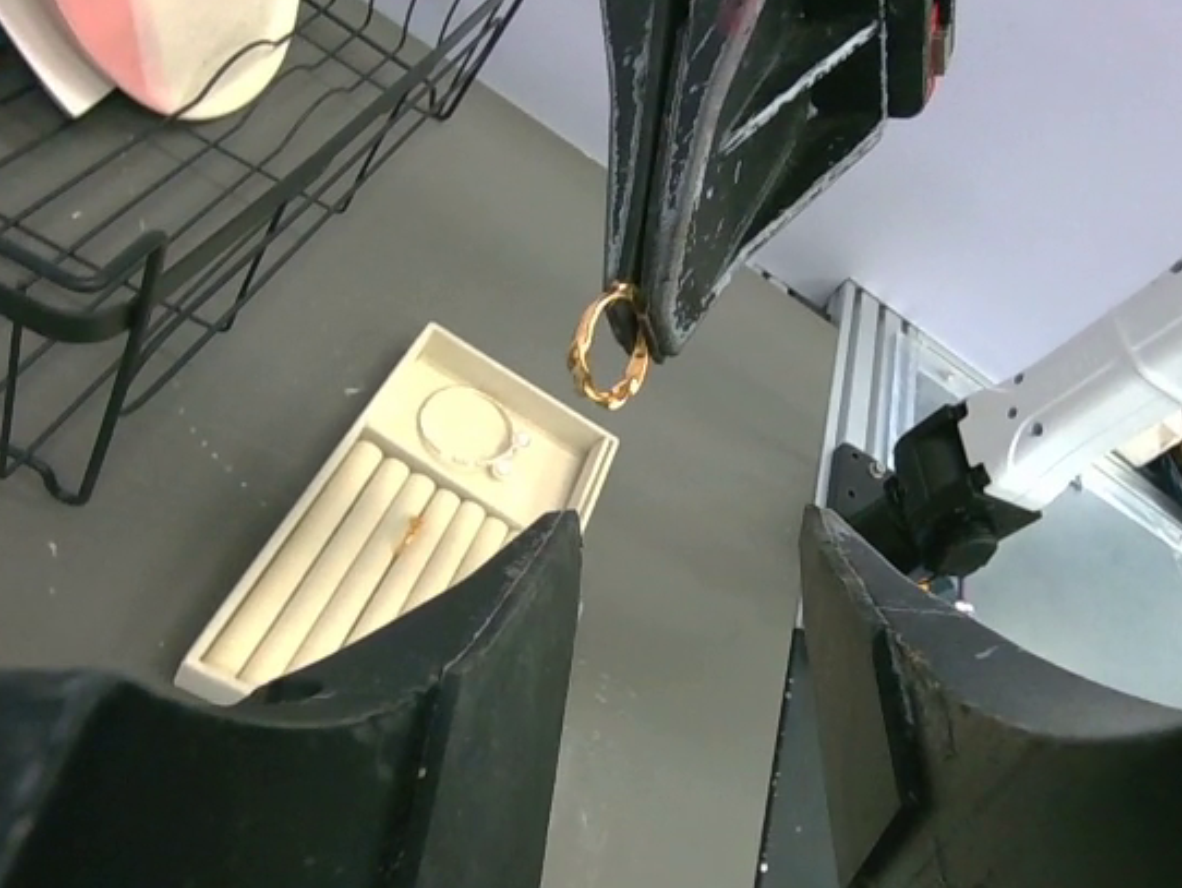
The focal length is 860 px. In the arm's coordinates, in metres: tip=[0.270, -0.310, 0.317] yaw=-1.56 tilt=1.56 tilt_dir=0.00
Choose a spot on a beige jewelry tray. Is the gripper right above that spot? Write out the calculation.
Beige jewelry tray: at (395, 522)
Going straight down, the gripper lands at: (329, 863)
Error right in the picture ≈ -0.010 m (as if seen from straight overhead; perspective puts the point's pixel right of the landing spot)
Error up in the picture ≈ 0.154 m
Picture right, in the arm's axes = (cos(yaw), sin(yaw)) = (cos(-1.56), sin(-1.56)) = (0.011, -1.000)
Picture up, in the arm's axes = (-sin(yaw), cos(yaw)) = (1.000, 0.011)
Move = error right · picture right + error up · picture up = -0.010 · (0.011, -1.000) + 0.154 · (1.000, 0.011) = (0.154, 0.012) m
Goal = tip + move = (0.270, -0.310) + (0.154, 0.012) = (0.424, -0.298) m
Distance to move = √(0.154² + 0.012²) = 0.154 m
Lined up (within 0.02 m)? 0.154 ≥ 0.02, so no
